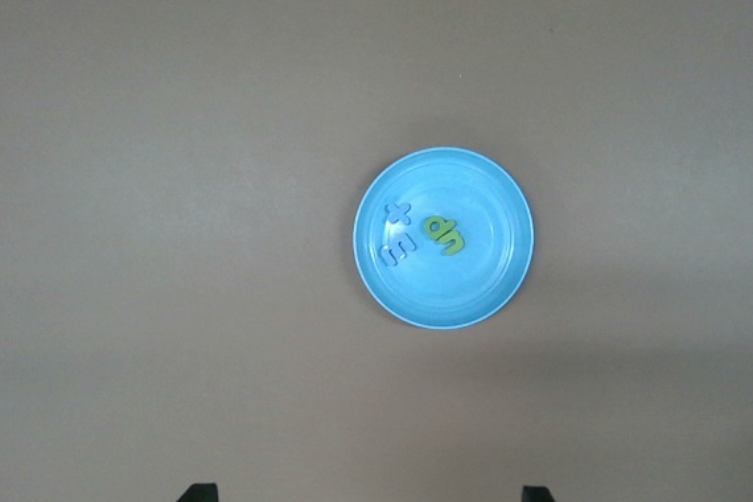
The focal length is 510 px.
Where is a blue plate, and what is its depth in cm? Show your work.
Pixel: (443, 229)
Edges: (443, 147), (443, 328)
Span in pixels = 328 − 147 = 181 px
True span ≈ 20.1 cm
Distance from the camera = focal length × true span ÷ span in pixels = 510 × 20.1 ÷ 181 = 56.6 cm
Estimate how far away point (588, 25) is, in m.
0.555
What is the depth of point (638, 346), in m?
0.615
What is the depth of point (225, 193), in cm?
58.5
